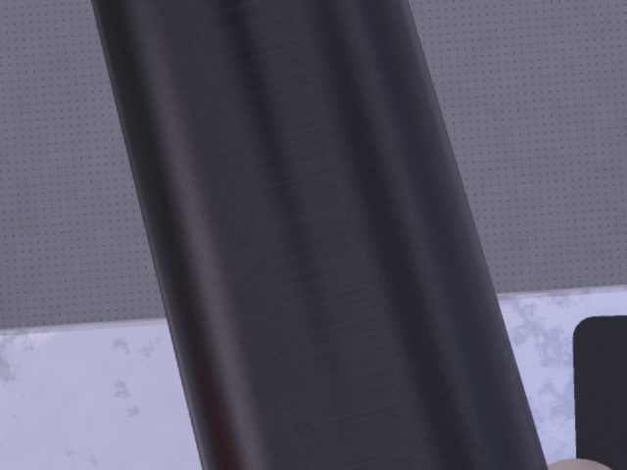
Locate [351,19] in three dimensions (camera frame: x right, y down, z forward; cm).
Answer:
(0.7, -3.8, 25.9)

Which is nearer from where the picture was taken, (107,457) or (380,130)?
(380,130)

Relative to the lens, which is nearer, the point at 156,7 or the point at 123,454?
the point at 156,7

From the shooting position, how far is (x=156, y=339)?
0.685 metres

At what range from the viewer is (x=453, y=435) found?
0.239 meters

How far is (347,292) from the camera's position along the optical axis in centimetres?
24.2

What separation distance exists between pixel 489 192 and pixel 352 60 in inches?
48.26

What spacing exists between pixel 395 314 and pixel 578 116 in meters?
1.261

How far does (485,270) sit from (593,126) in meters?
1.235

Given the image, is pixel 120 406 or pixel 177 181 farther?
pixel 120 406

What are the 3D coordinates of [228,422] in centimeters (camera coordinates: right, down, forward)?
(-1.4, 3.2, 24.8)

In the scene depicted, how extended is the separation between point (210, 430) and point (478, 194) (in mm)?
1234

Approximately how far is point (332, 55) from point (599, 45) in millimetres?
1258

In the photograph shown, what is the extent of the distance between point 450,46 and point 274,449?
1259mm

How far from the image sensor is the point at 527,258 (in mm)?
1471

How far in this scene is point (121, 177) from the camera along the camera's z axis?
147.1cm

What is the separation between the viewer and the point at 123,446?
2.246ft

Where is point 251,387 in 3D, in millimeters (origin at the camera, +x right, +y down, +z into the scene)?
(-10, 25, 244)

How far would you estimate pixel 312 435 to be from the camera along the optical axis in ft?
0.780

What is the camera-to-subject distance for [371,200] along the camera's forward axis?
0.249m

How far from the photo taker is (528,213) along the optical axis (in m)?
1.471
